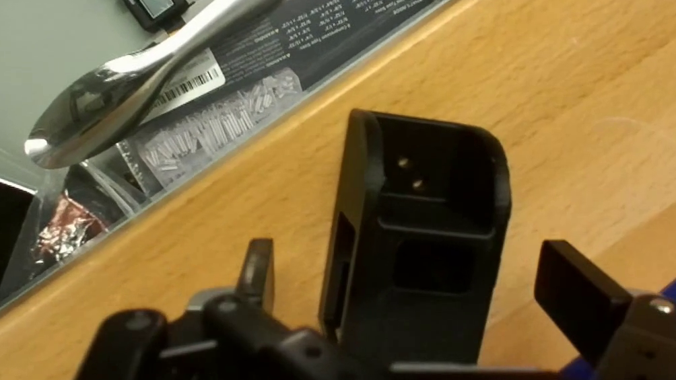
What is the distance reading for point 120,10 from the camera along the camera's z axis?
29.2 centimetres

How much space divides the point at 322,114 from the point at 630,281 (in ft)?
0.503

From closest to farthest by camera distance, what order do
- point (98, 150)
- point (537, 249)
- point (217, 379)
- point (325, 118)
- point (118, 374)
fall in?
point (118, 374) → point (217, 379) → point (325, 118) → point (537, 249) → point (98, 150)

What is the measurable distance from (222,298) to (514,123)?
129 mm

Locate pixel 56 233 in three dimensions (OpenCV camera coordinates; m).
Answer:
(-0.166, 0.026, 0.283)

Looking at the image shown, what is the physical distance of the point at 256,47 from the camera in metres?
0.280

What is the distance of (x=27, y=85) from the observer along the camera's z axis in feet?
0.959

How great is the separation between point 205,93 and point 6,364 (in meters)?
0.165

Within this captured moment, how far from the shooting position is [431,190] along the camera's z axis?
164 mm

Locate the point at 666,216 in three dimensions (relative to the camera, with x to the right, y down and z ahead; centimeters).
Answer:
(13.6, 1.1, 21.2)

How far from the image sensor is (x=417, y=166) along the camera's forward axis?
0.162 meters

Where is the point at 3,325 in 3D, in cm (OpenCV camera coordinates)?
(-12.2, 4.9, 17.4)

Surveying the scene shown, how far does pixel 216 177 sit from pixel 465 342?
9.9 centimetres

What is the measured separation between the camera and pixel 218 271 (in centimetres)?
18.1

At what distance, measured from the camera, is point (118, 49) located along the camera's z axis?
29.7 cm

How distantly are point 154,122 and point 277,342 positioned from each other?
8.62 inches

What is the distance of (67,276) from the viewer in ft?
0.573

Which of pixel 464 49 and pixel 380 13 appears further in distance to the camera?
pixel 380 13

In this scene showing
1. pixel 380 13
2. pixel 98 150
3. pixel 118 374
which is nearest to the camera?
pixel 118 374

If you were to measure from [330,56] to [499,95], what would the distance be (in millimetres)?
129

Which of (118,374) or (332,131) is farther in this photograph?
(332,131)

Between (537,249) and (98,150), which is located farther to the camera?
(98,150)

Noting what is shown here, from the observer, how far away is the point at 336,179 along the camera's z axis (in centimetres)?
18.1
